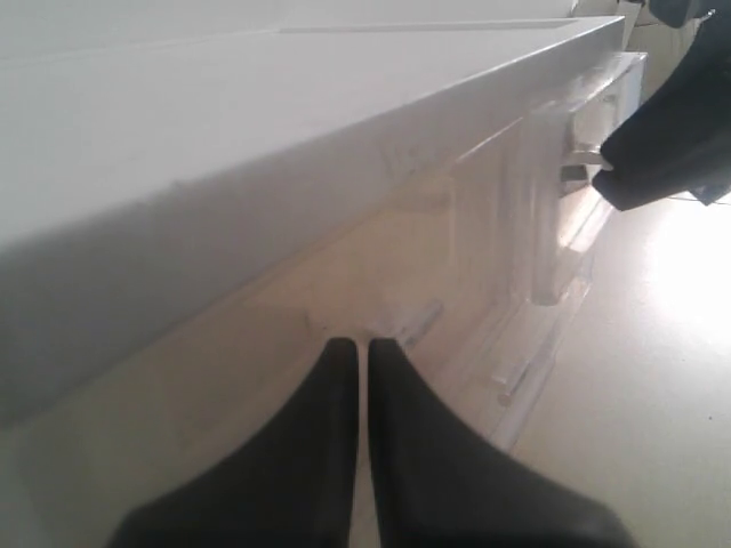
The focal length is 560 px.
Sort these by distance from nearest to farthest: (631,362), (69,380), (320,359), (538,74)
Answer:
(69,380)
(320,359)
(538,74)
(631,362)

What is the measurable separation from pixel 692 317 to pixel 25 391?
1.598ft

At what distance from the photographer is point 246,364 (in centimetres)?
10.7

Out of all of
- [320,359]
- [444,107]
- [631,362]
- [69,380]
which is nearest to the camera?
[69,380]

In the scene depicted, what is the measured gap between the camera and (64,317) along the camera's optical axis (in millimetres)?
68

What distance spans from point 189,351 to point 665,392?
374 millimetres

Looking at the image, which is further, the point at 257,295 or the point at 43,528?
the point at 257,295

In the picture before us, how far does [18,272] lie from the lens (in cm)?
6.4

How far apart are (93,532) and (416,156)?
0.099 meters

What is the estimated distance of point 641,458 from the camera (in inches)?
13.03

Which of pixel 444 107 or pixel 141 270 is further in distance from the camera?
pixel 444 107

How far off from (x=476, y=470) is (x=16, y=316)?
5.6 centimetres

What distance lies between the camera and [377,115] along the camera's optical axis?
0.121 m

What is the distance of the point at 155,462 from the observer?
0.093m

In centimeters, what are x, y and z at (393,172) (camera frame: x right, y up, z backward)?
(0.7, 1.7, -12.9)

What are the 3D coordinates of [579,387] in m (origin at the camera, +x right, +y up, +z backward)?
(0.149, -0.096, -0.391)

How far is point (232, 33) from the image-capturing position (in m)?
0.395

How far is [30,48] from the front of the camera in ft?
0.965

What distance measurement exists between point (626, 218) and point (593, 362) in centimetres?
28.0

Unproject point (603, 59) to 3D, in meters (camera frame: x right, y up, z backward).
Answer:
(0.121, 0.095, -0.287)

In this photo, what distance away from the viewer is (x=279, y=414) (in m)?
0.083

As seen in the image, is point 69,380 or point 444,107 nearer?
point 69,380

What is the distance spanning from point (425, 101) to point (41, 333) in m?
0.101
